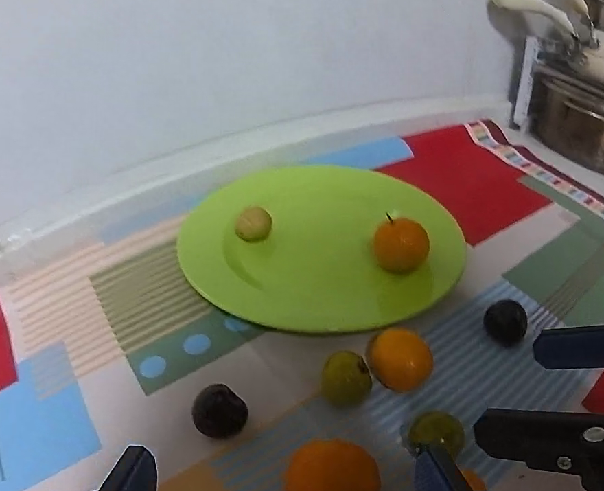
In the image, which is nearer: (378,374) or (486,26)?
(378,374)

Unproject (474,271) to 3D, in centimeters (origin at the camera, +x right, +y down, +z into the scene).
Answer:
(13.5, 1.6, 31.1)

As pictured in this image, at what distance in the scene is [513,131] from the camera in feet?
2.03

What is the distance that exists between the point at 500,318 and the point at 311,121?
0.917 ft

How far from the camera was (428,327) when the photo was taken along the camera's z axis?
0.860 feet

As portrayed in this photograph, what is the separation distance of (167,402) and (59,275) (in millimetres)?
162

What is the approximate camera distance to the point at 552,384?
0.22 meters

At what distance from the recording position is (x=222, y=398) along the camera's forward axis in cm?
19.3

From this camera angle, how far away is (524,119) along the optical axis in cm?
60.9

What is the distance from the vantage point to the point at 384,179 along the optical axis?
0.39 meters

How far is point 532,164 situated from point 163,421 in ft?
1.75

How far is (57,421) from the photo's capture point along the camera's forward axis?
7.97 inches

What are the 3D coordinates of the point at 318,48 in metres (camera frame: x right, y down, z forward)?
(0.017, -0.200, 0.391)

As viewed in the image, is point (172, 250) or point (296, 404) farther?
point (172, 250)

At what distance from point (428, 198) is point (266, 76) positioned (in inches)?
7.25

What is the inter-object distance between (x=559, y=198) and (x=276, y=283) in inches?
14.21

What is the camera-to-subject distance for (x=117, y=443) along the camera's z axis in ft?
0.63

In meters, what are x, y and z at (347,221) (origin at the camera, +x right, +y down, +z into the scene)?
(0.038, -0.021, 0.355)

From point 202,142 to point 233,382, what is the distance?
23.0 cm

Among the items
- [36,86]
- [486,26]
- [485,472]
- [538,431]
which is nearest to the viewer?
[538,431]

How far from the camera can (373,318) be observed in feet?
0.81

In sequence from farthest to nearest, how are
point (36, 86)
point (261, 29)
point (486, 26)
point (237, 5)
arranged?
1. point (486, 26)
2. point (261, 29)
3. point (237, 5)
4. point (36, 86)
